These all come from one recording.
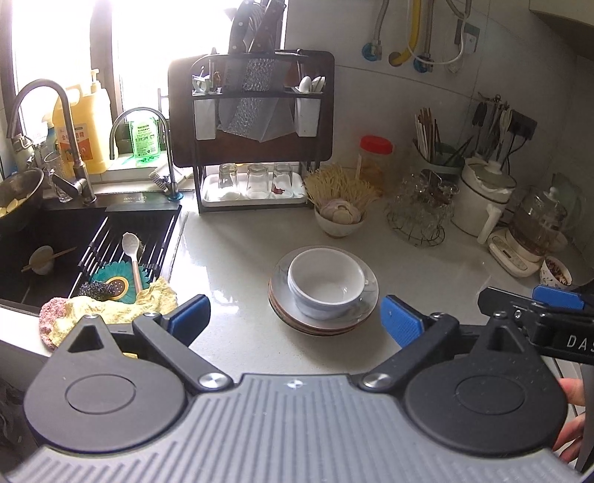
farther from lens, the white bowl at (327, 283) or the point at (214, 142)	The point at (214, 142).
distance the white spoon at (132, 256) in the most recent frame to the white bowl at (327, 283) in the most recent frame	474 mm.
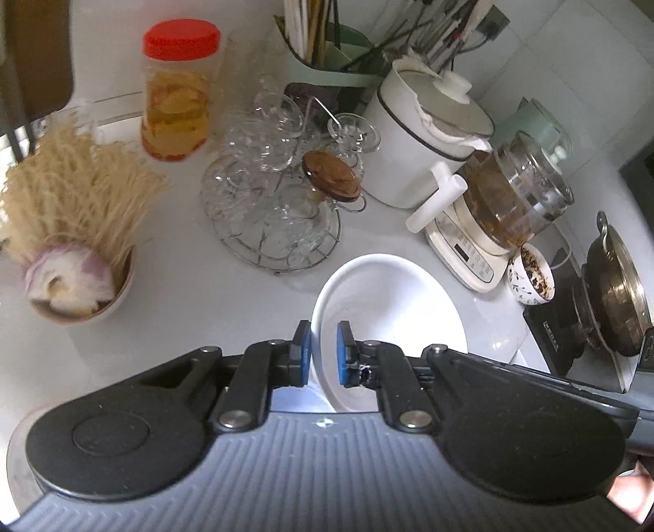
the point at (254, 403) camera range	66 mm.
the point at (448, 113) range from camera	336 mm.
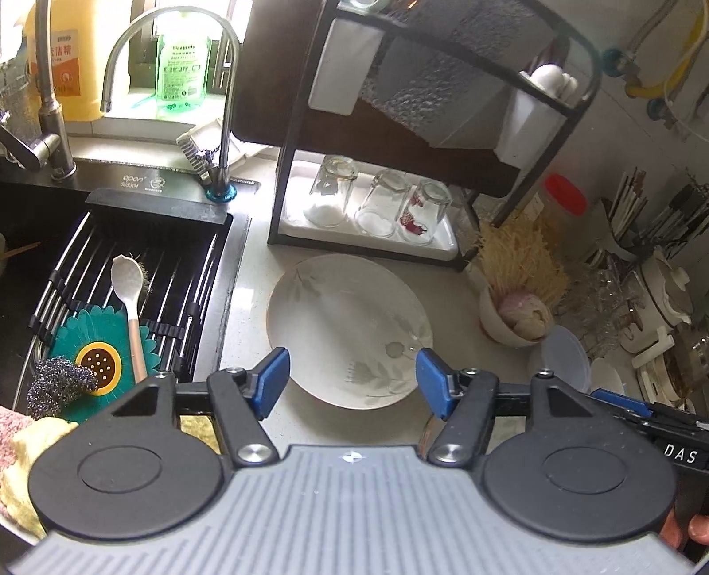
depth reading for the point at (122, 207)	371 mm.
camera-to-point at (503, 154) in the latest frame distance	343 mm.
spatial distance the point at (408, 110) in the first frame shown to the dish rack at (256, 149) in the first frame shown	463 mm.
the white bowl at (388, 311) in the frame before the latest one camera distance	204 mm.
